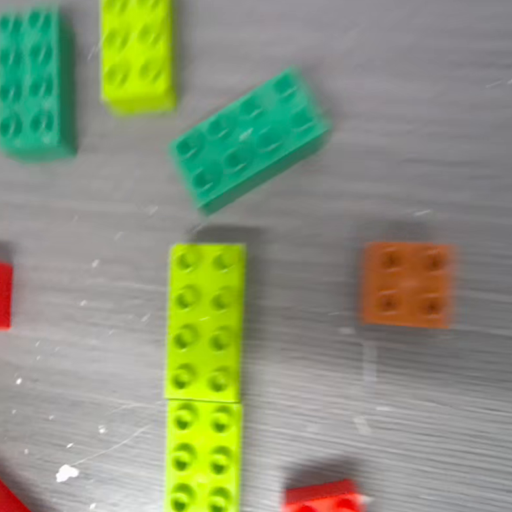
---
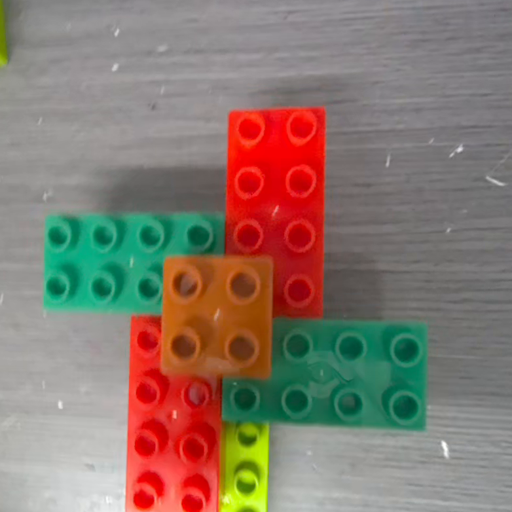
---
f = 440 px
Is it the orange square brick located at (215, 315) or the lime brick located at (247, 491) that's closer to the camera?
The orange square brick.
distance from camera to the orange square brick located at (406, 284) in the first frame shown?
Approximately 17.6 cm.
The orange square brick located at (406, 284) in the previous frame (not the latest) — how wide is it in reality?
Approximately 3.4 cm.
